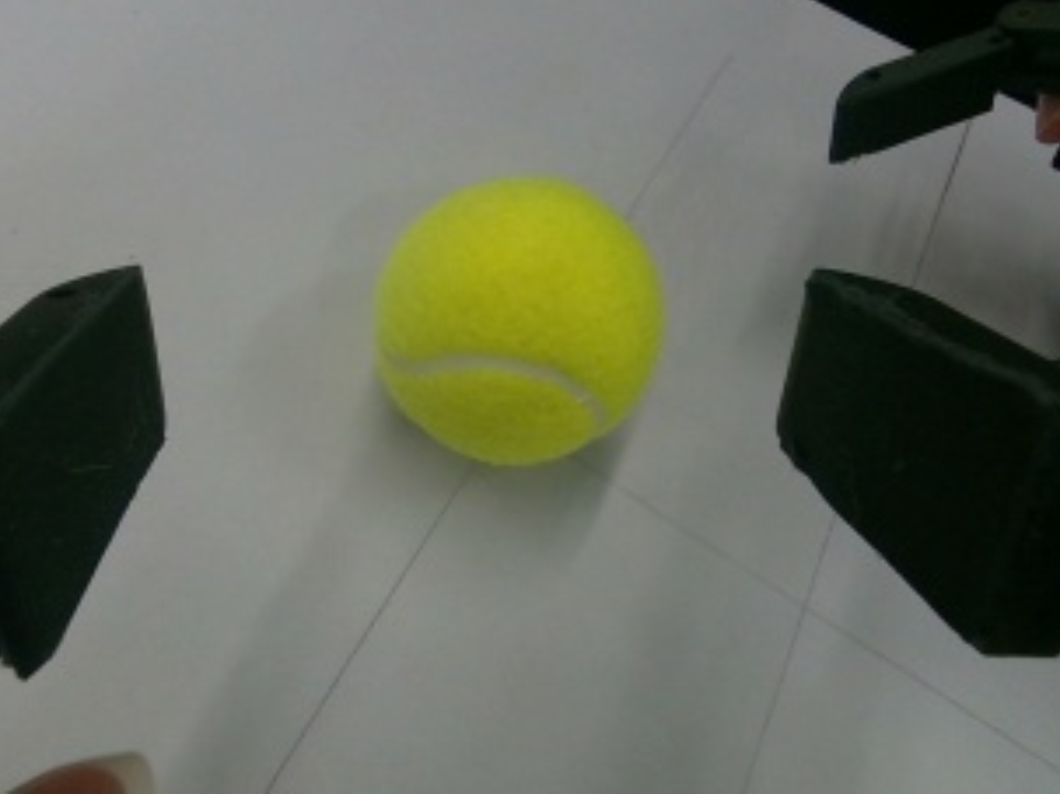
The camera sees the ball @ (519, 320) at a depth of 0.149 metres.
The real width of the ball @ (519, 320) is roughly 0.062 metres.
